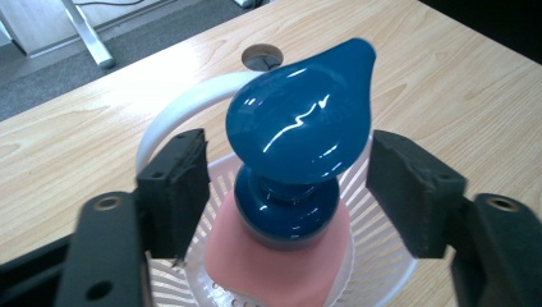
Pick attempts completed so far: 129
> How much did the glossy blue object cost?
Can't tell from the photo.
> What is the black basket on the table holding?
The basket is white, not black; it holds blue and pink items.
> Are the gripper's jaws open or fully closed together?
The jaws are open, with a gap between them.
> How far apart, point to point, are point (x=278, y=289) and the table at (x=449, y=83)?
30.5 cm
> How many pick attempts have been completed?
129 pick attempts
